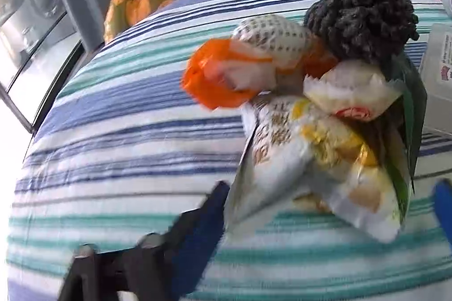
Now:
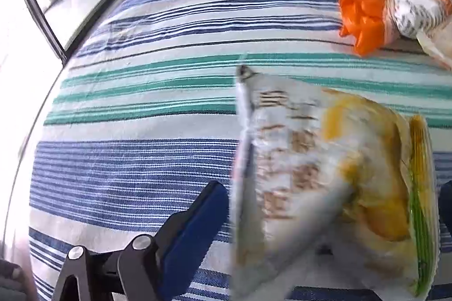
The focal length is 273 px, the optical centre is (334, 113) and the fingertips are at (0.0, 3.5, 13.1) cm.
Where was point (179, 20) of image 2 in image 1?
[75, 161]
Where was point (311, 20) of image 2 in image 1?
[176, 161]
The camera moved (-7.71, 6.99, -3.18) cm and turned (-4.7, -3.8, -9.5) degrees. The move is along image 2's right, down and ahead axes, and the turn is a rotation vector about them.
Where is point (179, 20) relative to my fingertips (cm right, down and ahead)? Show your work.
In image 1: (75, 161)
Lens distortion: too large to triangulate
Depth by eye ≈ 19.3 cm
Right of the camera ≈ -13.0 cm
Down from the camera ≈ -7.8 cm
Offset = (right, down, depth) − fingertips = (-13.0, -7.8, 19.3) − (0.0, 3.5, 13.1) = (-13.0, -11.3, 6.2) cm
Between the fingers? no
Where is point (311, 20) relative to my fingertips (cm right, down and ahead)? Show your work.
In image 1: (176, 161)
Lens distortion: too large to triangulate
Depth by eye ≈ 19.3 cm
Right of the camera ≈ -1.7 cm
Down from the camera ≈ -6.9 cm
Offset = (right, down, depth) − fingertips = (-1.7, -6.9, 19.3) − (0.0, 3.5, 13.1) = (-1.7, -10.4, 6.2) cm
Between the fingers? no
